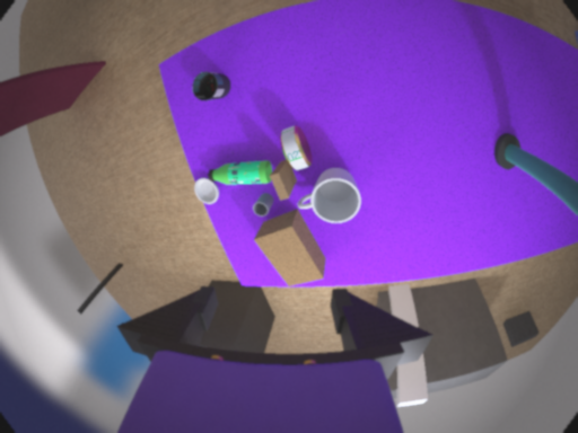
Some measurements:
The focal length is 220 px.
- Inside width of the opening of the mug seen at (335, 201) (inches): 4
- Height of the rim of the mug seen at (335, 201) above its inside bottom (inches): 3
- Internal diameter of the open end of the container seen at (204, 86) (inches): 2
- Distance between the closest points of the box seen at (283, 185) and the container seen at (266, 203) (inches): 2
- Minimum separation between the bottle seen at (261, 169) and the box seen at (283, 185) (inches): 1
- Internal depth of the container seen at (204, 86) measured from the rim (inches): 2
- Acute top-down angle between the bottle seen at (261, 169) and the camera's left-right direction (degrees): 6
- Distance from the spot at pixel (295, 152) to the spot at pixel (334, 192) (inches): 6
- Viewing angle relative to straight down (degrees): 34
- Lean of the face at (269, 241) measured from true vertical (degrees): 89
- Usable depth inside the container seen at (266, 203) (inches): 2
